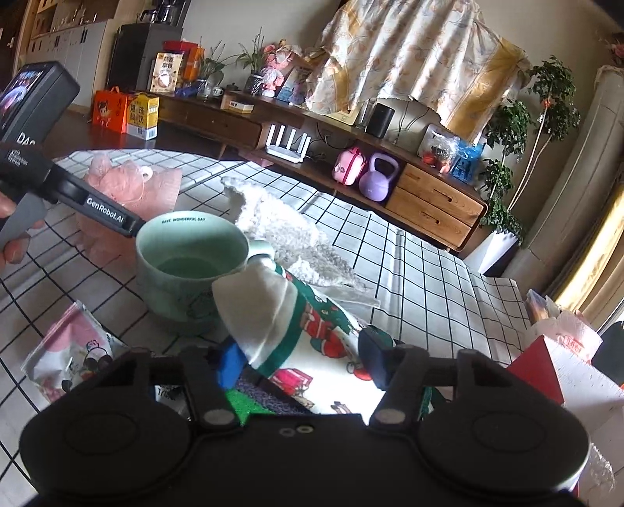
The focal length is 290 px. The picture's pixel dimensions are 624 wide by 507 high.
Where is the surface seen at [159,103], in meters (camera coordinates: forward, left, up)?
(1.717, 1.101, 1.219)

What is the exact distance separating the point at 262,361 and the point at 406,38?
186.3 cm

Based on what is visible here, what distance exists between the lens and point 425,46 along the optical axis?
4.057 ft

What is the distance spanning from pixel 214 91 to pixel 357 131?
108.5 cm

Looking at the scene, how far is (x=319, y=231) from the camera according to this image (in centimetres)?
39.4

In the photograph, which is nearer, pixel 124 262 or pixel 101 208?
pixel 101 208

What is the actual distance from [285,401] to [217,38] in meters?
2.490

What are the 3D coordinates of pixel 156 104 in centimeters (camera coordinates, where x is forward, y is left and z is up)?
(166.4, 109.3, 117.3)

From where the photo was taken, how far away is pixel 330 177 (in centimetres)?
172.4

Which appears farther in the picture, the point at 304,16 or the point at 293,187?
the point at 304,16

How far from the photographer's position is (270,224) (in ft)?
1.081

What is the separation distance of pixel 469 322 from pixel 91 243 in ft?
1.693

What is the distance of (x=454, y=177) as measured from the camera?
63.87 inches

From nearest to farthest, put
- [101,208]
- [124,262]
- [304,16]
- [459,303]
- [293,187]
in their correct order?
[101,208] → [124,262] → [459,303] → [293,187] → [304,16]

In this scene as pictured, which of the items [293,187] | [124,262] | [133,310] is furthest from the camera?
[293,187]

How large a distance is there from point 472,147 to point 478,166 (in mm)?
178

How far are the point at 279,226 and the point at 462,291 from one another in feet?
1.084

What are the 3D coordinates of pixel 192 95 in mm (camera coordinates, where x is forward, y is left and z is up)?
(1731, 833, 1240)

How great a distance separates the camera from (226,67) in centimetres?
177.3

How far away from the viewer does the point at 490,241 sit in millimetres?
1459

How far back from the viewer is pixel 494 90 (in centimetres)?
123.5

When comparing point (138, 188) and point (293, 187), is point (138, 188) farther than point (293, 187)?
No

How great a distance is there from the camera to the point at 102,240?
0.859ft
